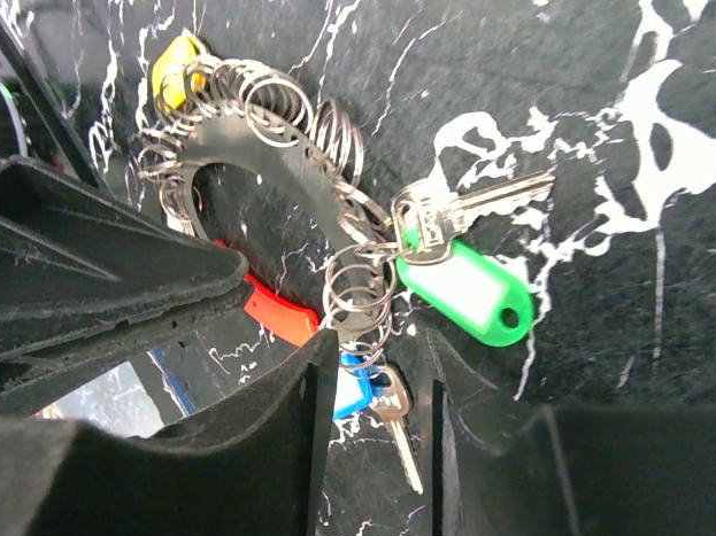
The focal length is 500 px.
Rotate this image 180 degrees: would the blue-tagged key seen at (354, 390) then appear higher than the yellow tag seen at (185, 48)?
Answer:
yes
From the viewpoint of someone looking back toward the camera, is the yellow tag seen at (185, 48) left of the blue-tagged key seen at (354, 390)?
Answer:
no
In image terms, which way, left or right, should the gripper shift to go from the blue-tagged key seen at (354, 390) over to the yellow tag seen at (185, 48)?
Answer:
left
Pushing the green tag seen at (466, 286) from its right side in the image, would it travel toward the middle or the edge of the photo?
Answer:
the middle
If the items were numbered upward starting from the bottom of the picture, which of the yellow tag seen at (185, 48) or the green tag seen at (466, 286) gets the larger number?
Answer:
the yellow tag
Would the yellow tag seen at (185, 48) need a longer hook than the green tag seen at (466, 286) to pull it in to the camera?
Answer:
yes
